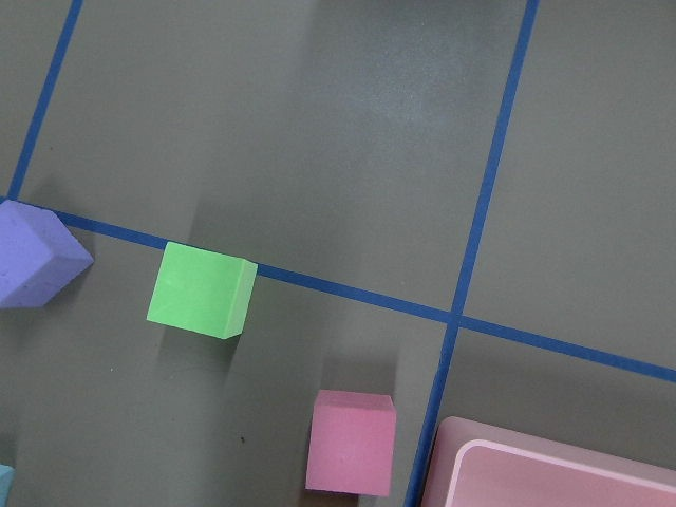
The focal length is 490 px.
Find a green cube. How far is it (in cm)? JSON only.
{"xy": [203, 287], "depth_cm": 36.0}
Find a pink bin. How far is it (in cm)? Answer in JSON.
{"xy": [484, 465], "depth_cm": 40.1}
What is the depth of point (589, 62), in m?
0.427
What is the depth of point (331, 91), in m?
0.432
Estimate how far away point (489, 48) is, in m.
0.431
